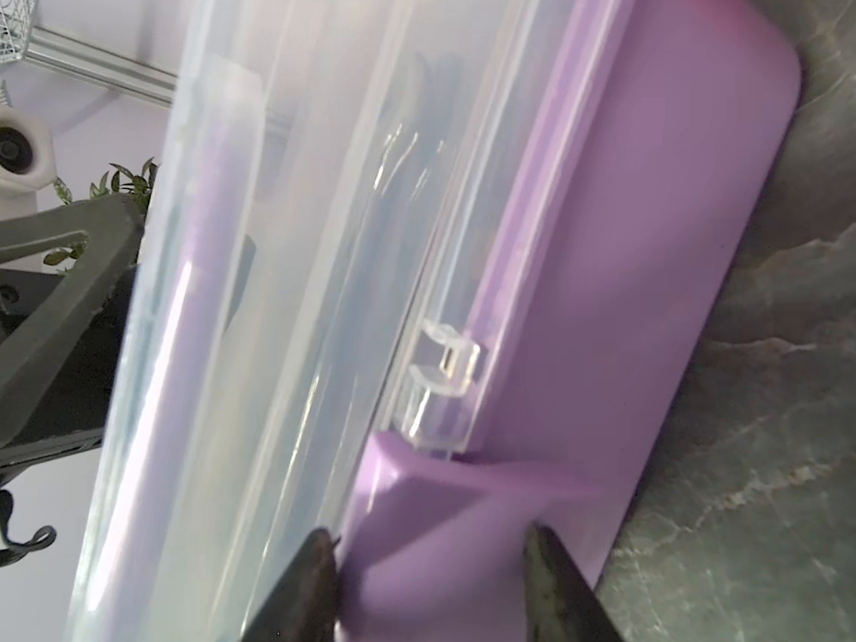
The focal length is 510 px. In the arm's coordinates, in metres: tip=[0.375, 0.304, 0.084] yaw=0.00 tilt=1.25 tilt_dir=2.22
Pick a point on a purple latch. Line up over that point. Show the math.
Purple latch: pixel (445, 497)
Where the gripper would land: (672, 552)
Offset right in the image ≈ 0.016 m, ignoring height (the point only appears left of the landing spot because of the viewpoint)
Offset up in the image ≈ 0.011 m
Image right, in the arm's axes = (cos(yaw), sin(yaw)) = (cos(0.00), sin(0.00)) = (1.000, 0.000)
Image up, in the arm's axes = (-sin(yaw), cos(yaw)) = (0.000, 1.000)
Move = offset right × image right + offset up × image up = 0.016 × (1.000, 0.000) + 0.011 × (0.000, 1.000) = (0.016, 0.011) m
Target = tip + move = (0.375, 0.304) + (0.016, 0.011) = (0.391, 0.315) m
Length of the move = √(0.016² + 0.011²) = 0.019 m
Lined up before moving (within 0.02 m)? 0.019 < 0.02, so yes
